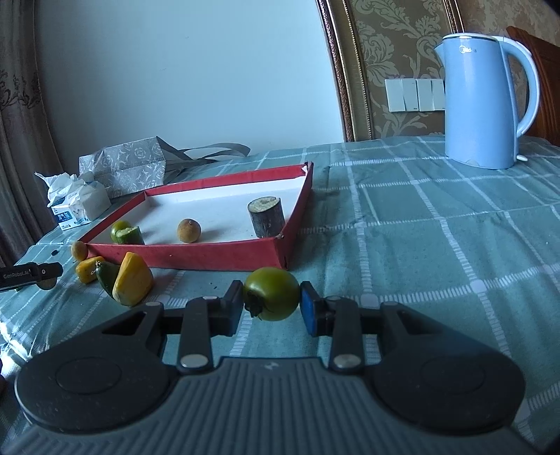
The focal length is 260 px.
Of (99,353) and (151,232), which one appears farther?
(151,232)

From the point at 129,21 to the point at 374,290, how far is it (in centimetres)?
106.7

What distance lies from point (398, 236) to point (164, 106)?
832mm

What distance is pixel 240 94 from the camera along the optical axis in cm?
71.6

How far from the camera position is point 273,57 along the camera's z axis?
645mm

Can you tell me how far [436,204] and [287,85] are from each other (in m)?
0.583

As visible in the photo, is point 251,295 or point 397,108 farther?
point 397,108

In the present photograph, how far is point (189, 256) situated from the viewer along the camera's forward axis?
0.237 metres

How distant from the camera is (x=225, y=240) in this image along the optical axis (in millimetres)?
290

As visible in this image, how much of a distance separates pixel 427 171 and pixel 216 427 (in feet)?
1.348

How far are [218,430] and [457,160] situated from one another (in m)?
0.488

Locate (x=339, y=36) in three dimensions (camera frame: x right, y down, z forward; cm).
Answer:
(17.0, -45.9, 50.5)

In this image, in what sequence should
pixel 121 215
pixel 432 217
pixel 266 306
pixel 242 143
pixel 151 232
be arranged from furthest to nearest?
1. pixel 242 143
2. pixel 121 215
3. pixel 151 232
4. pixel 432 217
5. pixel 266 306

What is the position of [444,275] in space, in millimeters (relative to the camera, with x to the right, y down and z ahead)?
(136, 41, 169)

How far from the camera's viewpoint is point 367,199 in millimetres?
306

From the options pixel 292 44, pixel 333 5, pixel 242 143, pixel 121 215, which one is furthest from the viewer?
pixel 242 143

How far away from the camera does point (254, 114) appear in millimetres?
741

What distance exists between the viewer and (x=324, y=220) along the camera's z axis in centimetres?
28.4

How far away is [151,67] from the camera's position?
27.82 inches

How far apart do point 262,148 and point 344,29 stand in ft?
1.438

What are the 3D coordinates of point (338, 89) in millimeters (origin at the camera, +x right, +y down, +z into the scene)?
(170, -332, 572)

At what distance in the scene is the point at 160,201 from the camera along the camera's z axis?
449 mm

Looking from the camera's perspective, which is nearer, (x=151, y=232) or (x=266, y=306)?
(x=266, y=306)
